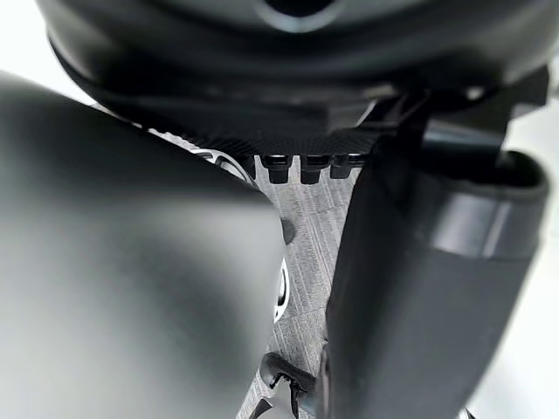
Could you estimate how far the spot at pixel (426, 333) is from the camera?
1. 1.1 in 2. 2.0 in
2
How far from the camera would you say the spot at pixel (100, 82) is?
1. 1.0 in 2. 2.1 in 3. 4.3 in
2
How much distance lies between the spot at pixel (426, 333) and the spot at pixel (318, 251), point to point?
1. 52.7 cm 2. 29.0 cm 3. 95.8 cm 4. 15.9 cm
1
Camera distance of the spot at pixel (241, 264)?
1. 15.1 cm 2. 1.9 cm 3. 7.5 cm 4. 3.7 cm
3
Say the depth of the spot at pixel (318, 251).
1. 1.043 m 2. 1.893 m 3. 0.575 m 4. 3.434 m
3
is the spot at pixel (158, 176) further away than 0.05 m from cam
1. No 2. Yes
2
